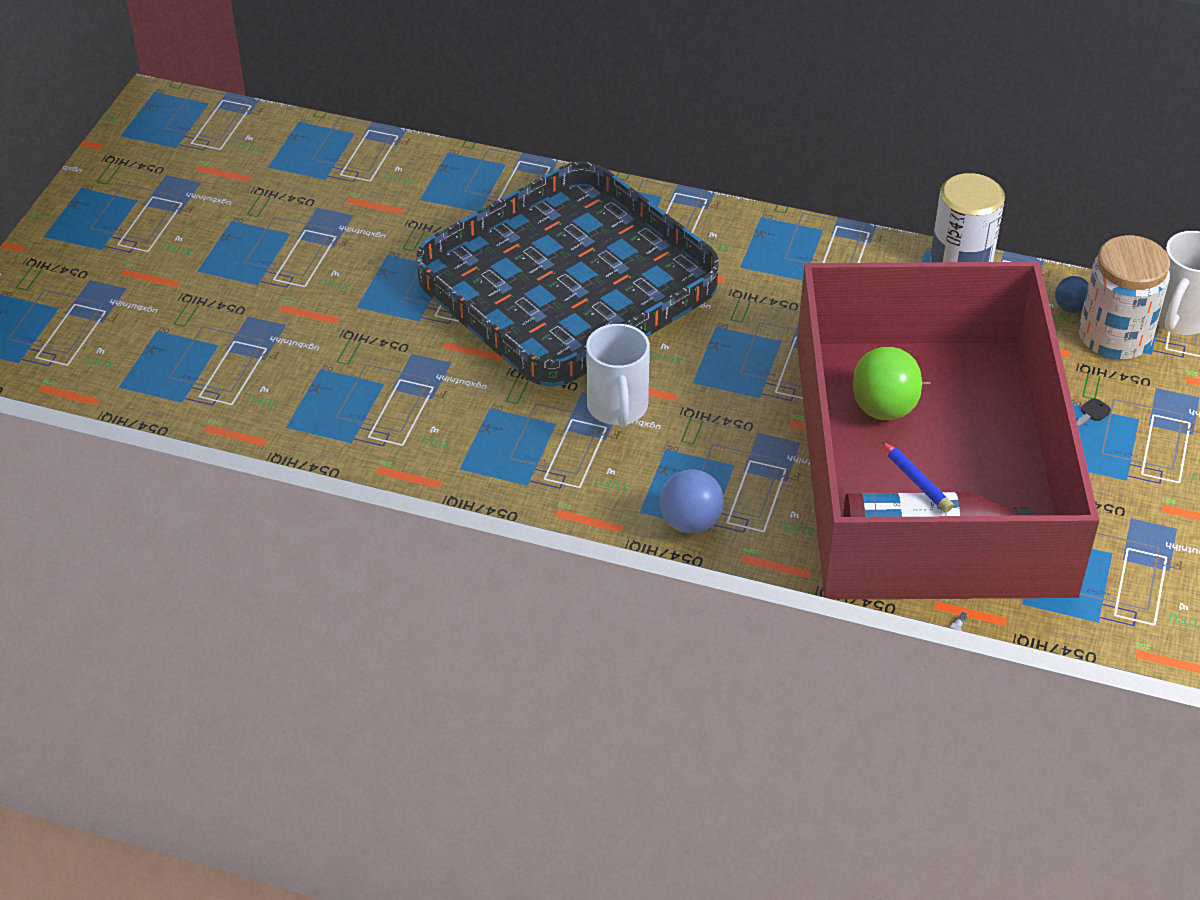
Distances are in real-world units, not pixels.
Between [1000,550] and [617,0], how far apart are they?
3.534ft

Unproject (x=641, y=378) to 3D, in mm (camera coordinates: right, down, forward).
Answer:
(45, -78, 2243)

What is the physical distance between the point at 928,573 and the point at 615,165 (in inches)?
43.16

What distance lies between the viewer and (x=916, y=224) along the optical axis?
2.892m

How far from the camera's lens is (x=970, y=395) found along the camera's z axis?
2307 mm

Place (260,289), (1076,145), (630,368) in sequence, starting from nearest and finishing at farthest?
(630,368) < (260,289) < (1076,145)

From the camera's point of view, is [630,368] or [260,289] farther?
[260,289]

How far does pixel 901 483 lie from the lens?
2217mm

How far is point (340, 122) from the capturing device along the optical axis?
264.7cm

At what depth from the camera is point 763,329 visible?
2385mm

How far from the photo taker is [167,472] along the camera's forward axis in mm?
2066

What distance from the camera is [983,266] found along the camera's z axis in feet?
7.480

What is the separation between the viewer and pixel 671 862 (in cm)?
229.0

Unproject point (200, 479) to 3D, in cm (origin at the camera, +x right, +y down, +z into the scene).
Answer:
(-39.8, 2.9, 205.7)

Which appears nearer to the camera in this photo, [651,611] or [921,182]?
[651,611]

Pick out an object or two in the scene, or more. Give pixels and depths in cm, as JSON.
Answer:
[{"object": "mug", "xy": [617, 374], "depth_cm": 222.3}, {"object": "jar", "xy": [1124, 297], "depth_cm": 227.7}]

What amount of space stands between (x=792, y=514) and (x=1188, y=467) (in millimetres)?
438

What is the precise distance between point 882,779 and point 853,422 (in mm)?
421
